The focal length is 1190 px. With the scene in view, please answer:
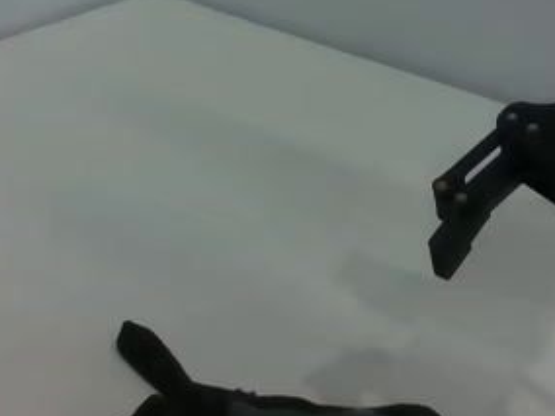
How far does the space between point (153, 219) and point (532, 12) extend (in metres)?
0.43

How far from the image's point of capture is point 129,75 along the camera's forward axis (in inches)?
32.39

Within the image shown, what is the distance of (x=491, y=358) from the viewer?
23.18 inches

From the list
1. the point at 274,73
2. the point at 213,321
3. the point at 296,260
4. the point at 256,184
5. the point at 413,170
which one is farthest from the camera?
the point at 274,73

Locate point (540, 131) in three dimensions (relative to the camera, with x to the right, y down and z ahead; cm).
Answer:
(10.5, -3.1, 48.1)

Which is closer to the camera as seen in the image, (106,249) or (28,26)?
(106,249)

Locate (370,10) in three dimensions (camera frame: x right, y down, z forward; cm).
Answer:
(7.6, -16.1, 96.9)

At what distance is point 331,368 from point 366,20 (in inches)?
19.22

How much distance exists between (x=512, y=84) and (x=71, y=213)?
460 millimetres

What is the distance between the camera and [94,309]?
1.763 feet

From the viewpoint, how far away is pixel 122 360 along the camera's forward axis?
0.51 m

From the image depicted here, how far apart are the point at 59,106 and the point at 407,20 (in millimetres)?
339

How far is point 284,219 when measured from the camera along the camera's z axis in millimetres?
671

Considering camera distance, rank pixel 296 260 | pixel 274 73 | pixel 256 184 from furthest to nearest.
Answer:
pixel 274 73 → pixel 256 184 → pixel 296 260

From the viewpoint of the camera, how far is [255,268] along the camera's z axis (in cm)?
61.2

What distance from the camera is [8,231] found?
58.3 cm

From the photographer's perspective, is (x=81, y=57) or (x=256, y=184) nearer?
(x=256, y=184)

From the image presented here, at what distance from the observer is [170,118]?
2.525 ft

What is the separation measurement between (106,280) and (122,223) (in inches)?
2.48

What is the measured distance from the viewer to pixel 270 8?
3.269 ft

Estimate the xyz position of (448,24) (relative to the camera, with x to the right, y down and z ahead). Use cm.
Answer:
(13.6, -14.7, 95.3)

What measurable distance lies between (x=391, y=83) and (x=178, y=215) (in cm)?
35.1

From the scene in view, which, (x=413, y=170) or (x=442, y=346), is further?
(x=413, y=170)
